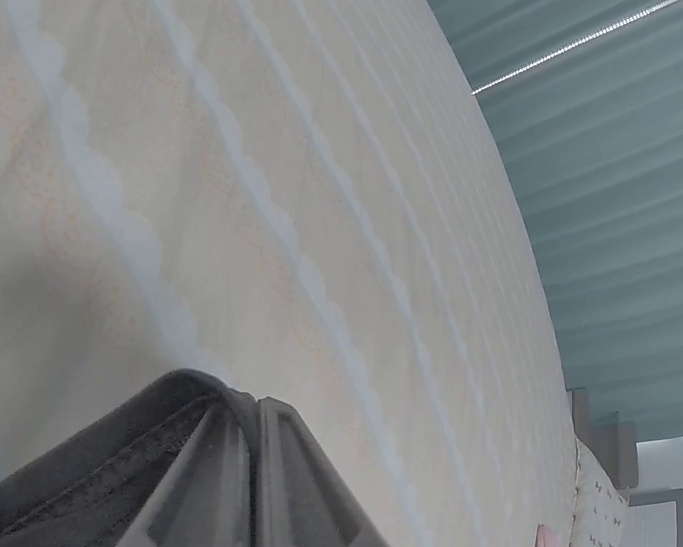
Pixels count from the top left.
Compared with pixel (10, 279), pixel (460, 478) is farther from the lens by 0.231 metres.
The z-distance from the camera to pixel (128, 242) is 0.115 metres.
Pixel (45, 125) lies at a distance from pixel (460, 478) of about 0.378 metres.
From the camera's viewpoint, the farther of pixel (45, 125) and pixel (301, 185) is pixel (301, 185).
